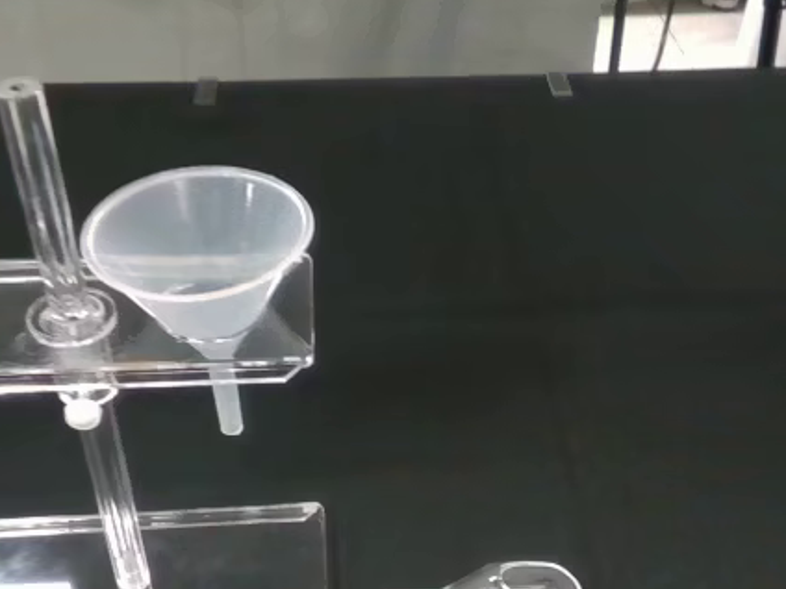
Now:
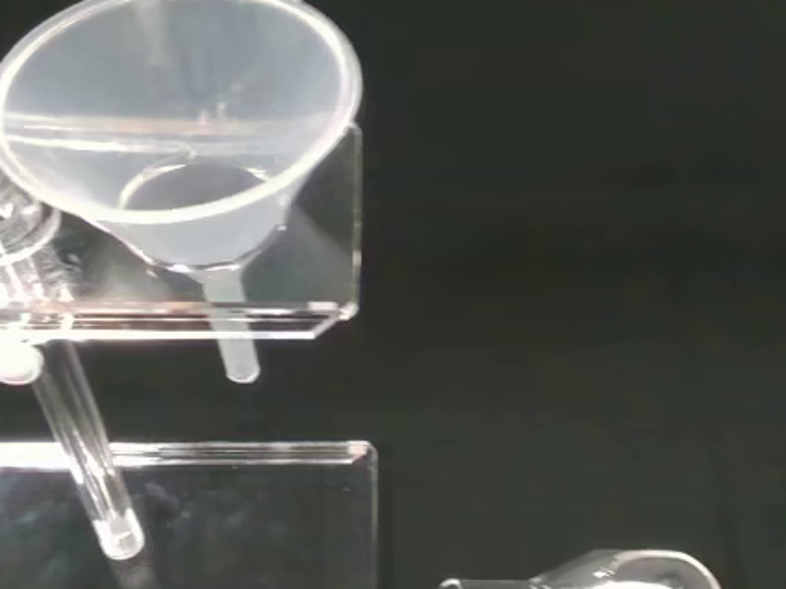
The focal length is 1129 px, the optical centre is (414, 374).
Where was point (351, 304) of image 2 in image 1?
[311, 357]
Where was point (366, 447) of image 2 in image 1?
[316, 507]
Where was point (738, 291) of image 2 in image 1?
[593, 390]
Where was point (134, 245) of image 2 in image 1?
[166, 324]
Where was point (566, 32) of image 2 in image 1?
[459, 209]
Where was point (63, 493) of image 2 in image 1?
[89, 549]
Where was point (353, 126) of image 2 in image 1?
[307, 256]
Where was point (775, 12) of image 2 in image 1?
[617, 192]
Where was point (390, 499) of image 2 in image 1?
[336, 543]
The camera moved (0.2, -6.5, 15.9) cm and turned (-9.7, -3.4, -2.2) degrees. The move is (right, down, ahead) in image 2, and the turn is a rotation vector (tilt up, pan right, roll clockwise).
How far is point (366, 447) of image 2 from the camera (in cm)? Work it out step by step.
Match in image 1: (316, 507)
Lens distortion: small
Corrected for the turn = (316, 507) rotated by (9.7, 3.4, 2.2) degrees = (382, 313)
Shift in y = 313 − 447 = -134 px
Pixels from centre = 313 − 374 = -61 px
Depth = (focal length × move down − pixels from centre × move ahead) ÷ shift = (1129 × (-6.5) − (-61) × 15.9) ÷ (-134) = (-7338.5 − (-969.9)) ÷ (-134) = -6368.6 ÷ (-134) = 47.5 cm
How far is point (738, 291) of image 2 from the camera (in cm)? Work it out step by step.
Match in image 1: (593, 390)
Lens distortion: small
Corrected for the turn = (593, 390) rotated by (9.7, 3.4, 2.2) degrees = (668, 205)
Shift in y = 205 − 291 = -86 px
Pixels from centre = 205 − 374 = -169 px
Depth = (focal length × move down − pixels from centre × move ahead) ÷ shift = (1129 × (-6.5) − (-169) × 15.9) ÷ (-86) = (-7338.5 − (-2687.1)) ÷ (-86) = -4651.4 ÷ (-86) = 54.1 cm
